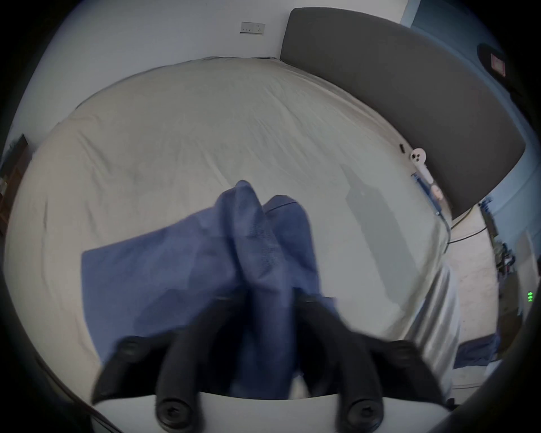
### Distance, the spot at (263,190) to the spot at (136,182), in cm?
approximately 19.2 centimetres

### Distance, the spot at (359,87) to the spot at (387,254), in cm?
approximately 76.8 centimetres

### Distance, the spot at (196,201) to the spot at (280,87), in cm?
approximately 50.9 centimetres

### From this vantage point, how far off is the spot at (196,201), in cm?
approximately 18.6 centimetres

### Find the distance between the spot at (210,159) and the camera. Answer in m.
approximately 0.222 metres

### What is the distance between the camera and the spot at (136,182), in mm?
approximately 179 millimetres

